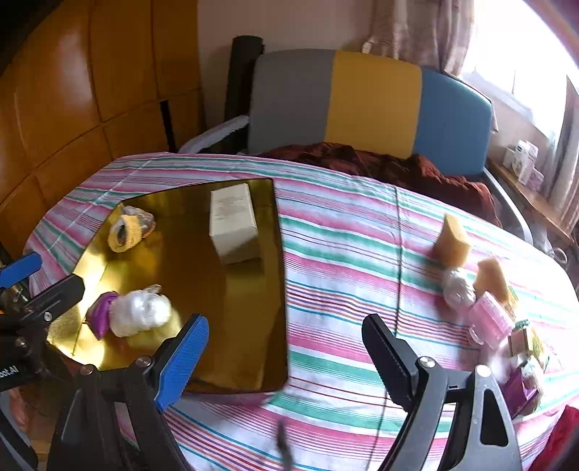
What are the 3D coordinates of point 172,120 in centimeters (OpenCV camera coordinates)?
(-63.3, -75.6, 98.4)

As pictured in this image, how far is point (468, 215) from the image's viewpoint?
37.0 cm

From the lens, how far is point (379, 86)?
25.78 inches

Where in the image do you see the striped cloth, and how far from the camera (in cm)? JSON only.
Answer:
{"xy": [344, 254], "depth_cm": 28.2}

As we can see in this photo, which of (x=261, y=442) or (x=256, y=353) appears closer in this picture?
(x=261, y=442)

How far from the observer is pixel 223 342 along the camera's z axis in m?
0.202

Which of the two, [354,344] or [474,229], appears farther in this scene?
[474,229]

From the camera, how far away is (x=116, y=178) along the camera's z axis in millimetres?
501

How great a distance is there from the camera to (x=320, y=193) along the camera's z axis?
0.385m

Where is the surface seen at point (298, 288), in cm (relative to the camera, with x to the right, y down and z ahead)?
(1.5, 3.9, 24.7)

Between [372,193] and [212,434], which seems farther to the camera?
[372,193]

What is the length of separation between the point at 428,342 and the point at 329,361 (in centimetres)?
11.7

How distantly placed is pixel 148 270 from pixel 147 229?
75 millimetres

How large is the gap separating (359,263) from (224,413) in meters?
0.227

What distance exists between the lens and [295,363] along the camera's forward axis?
18.6cm

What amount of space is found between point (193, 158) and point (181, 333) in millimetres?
566

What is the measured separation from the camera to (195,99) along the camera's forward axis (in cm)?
109.6

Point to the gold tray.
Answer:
(279,275)

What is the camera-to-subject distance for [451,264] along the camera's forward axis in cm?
25.8
